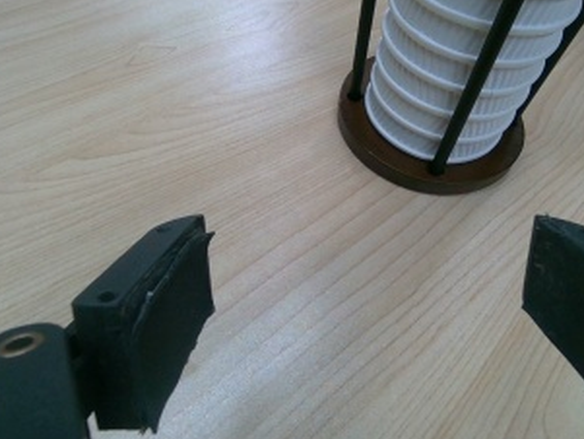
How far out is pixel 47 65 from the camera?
0.839 feet

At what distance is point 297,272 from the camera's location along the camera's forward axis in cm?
19.0

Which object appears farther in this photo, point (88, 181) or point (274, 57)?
point (274, 57)

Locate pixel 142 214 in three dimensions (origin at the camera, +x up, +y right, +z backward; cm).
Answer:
(0.2, -6.9, -20.3)

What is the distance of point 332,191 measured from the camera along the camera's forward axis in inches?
8.47

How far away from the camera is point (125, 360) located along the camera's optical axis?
0.067 metres

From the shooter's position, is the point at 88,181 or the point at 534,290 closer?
the point at 534,290

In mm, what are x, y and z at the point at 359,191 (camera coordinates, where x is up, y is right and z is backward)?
(15, 36, -216)

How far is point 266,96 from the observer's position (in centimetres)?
25.1

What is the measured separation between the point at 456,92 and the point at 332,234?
0.277 ft

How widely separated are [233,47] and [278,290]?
17.0 centimetres

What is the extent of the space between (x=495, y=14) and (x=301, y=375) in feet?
0.507

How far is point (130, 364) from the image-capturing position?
0.068 meters

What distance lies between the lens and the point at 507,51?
6.19 inches

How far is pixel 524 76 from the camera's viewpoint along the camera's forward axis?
172mm

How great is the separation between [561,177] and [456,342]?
4.92 inches

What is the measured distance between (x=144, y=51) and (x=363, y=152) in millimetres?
153

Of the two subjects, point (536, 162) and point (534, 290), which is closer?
point (534, 290)

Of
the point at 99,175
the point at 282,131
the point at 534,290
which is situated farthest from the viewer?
the point at 282,131

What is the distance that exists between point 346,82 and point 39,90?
0.172 metres

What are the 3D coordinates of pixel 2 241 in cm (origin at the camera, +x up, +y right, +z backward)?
(-1.0, -12.6, -19.3)

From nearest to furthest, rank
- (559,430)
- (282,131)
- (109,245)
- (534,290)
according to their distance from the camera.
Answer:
(534,290) < (559,430) < (109,245) < (282,131)

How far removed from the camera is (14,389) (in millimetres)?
56
